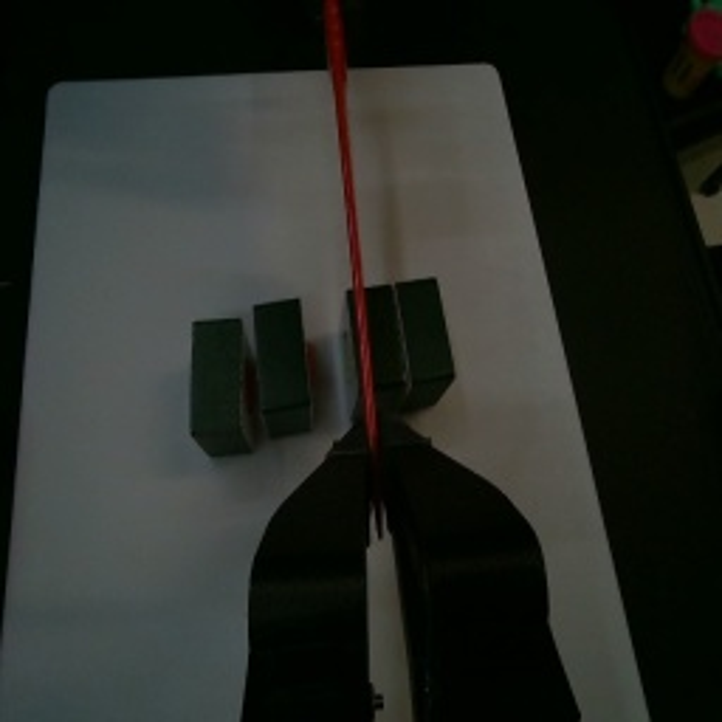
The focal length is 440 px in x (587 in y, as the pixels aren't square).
Let me know whether the point at column 210, row 198 is farther from the camera than 50 cm. Answer: no
Which is farther out, the point at column 621, row 266 or the point at column 667, row 497? Answer: the point at column 621, row 266
Work out whether the point at column 399, row 117 or the point at column 494, row 461 is the more distant one. Answer: the point at column 399, row 117
Out of the point at column 227, row 613 and the point at column 317, row 698, which one is the farther away? Answer: the point at column 227, row 613
Measure how far the point at column 667, row 497 and the point at column 227, row 613 are from each other. Answer: 20.1 cm
What's the as-the-crow-flies distance from the point at column 210, row 198 to the point at column 399, row 117? Answer: 11.7 cm
If you stretched a string from the point at column 494, row 461 straight to the point at column 317, row 698, how long would it be? Answer: 15.2 cm
